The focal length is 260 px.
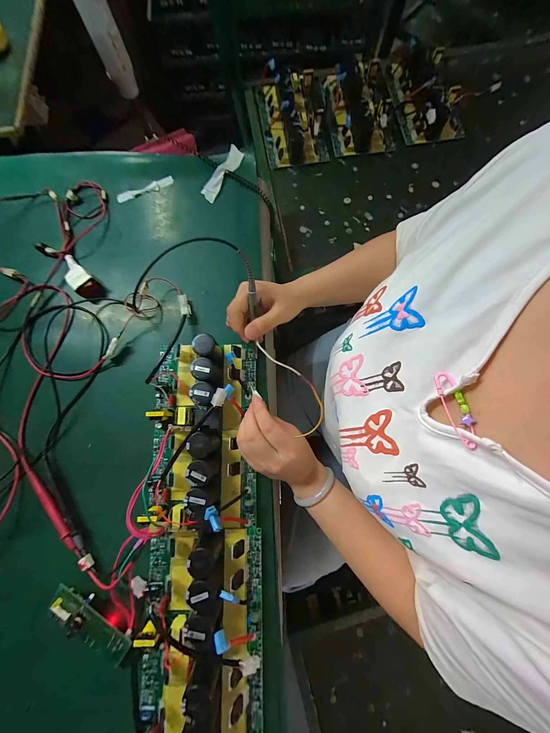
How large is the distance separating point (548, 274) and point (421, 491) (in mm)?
174

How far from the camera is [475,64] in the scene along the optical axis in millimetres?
601

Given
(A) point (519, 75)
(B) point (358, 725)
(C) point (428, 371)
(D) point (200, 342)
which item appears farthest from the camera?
(A) point (519, 75)

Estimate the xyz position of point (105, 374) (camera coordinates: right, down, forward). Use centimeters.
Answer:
(-24.3, 1.1, 37.3)

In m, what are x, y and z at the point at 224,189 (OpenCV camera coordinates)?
(-0.084, -0.297, 0.436)

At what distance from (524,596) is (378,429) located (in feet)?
0.43

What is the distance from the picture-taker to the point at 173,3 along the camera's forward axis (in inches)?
34.03

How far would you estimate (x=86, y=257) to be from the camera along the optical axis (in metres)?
0.41

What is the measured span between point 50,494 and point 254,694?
34.0cm

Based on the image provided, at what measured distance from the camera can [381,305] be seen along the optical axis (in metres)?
0.27

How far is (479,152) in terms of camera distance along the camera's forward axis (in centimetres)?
56.7

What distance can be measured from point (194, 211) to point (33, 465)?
441mm

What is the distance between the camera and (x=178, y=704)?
0.29 m

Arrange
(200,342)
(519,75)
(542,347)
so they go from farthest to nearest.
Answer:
(519,75) → (200,342) → (542,347)

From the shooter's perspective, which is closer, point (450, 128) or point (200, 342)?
point (200, 342)

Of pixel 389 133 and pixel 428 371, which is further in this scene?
pixel 389 133

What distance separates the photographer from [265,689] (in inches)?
12.05

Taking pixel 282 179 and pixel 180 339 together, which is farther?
pixel 282 179

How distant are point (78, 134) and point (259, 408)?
1468 mm

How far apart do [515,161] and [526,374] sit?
166mm

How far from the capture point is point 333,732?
19.61 inches

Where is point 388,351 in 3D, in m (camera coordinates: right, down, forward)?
(0.111, -0.015, 0.255)

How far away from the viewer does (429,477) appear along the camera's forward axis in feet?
0.68
